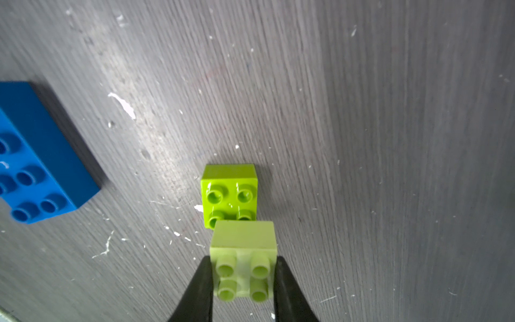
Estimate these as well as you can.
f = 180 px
grip width for the green brick at (244, 244): 31 mm
